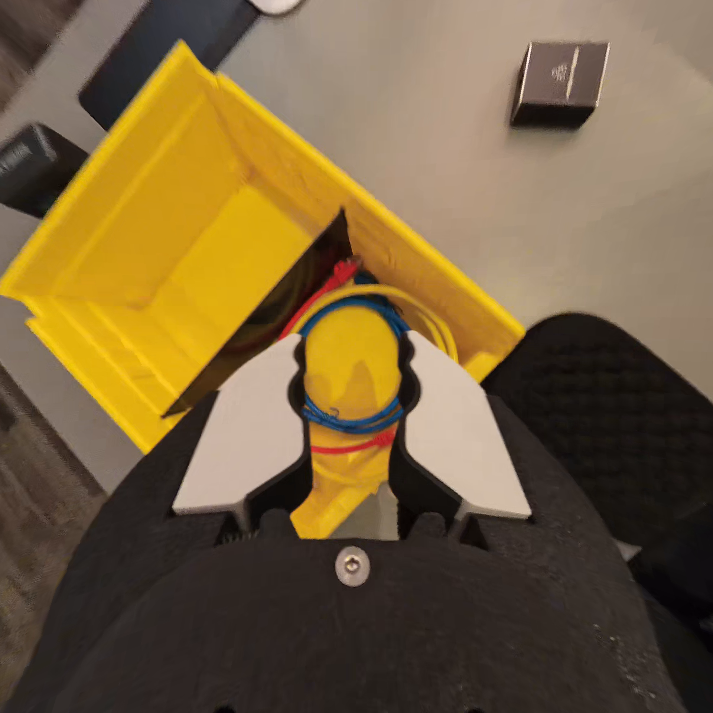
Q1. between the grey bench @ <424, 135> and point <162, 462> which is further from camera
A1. The grey bench @ <424, 135>

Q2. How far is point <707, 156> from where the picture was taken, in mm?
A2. 235 millimetres

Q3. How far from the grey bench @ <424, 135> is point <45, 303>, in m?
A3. 0.339 metres

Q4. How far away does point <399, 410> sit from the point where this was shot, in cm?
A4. 25.2 centimetres

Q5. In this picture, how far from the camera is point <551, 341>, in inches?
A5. 9.3 inches

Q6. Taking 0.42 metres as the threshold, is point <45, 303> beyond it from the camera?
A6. No

